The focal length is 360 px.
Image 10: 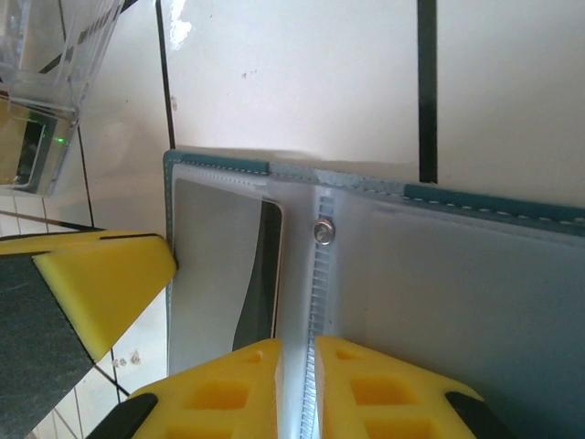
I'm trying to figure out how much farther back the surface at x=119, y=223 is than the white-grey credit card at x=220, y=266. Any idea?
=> 58 mm.
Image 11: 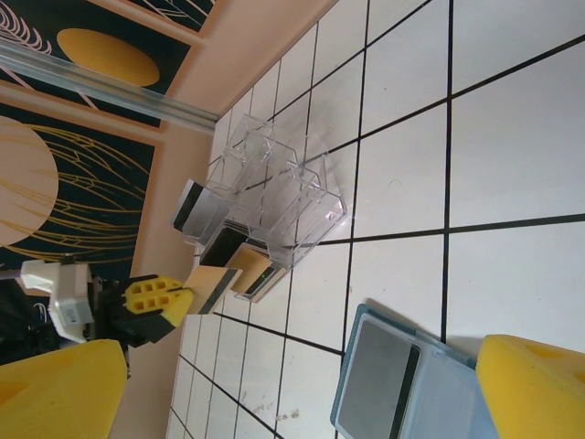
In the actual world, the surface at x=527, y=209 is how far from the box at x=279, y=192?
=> 310 mm.
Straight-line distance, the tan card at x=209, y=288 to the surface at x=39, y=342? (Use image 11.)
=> 170 mm.
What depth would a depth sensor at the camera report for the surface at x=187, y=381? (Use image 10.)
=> 69 mm.
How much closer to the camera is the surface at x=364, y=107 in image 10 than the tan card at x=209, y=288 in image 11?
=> 307 mm.
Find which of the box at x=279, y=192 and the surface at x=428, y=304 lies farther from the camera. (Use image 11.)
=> The box at x=279, y=192.
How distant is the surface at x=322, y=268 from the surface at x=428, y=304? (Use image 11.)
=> 131 mm.
